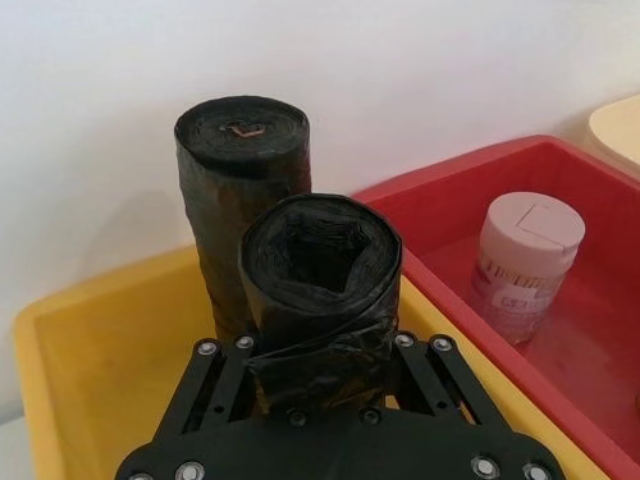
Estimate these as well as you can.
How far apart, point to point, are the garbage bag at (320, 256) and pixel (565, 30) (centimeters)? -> Around 29.1 centimeters.
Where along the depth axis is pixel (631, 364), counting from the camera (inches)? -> Around 11.7 inches.
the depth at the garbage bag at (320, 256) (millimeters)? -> Around 151 millimeters.
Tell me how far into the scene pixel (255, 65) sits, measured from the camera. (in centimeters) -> Around 24.6 centimeters.
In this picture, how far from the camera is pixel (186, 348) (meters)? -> Around 0.287 meters.
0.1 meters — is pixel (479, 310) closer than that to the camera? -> Nope.
